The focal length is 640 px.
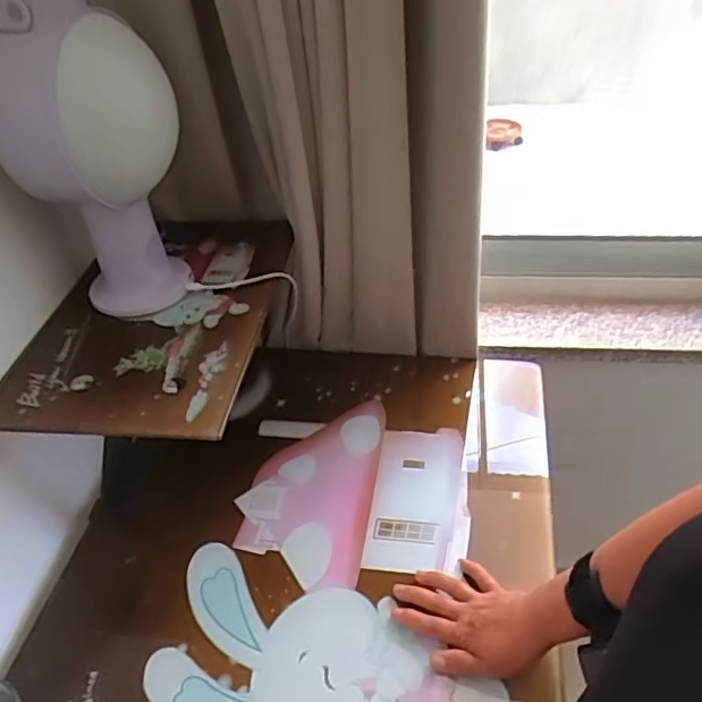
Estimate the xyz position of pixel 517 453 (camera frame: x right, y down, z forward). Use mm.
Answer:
(266, 166, 1006)

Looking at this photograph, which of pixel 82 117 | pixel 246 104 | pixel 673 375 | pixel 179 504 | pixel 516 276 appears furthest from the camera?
pixel 516 276

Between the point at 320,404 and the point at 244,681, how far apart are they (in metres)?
0.404

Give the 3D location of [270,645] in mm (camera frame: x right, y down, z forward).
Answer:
(-83, 303, 626)

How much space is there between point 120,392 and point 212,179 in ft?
1.115

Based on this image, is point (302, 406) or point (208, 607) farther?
point (302, 406)

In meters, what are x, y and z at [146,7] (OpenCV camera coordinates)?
(-0.206, -0.342, 0.699)

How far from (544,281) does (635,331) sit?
17.0 centimetres

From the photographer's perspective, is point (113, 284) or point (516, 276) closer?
point (113, 284)

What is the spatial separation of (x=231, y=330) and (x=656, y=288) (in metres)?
0.767

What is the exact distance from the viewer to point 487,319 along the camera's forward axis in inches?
42.53

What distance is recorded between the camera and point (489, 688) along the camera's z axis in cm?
57.7

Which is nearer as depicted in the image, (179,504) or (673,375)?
(179,504)

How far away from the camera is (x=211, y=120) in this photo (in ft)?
2.538

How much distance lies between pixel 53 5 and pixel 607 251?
88.2cm

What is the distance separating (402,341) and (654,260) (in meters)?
0.477

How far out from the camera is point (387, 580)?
678 mm

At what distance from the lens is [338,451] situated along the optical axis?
834mm

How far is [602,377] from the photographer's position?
1.018 meters

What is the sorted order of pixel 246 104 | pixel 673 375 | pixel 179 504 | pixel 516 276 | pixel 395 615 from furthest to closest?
pixel 516 276
pixel 673 375
pixel 179 504
pixel 246 104
pixel 395 615

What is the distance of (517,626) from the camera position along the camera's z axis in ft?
1.823

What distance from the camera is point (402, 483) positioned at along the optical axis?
79.0 cm

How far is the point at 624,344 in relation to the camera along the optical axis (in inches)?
42.08
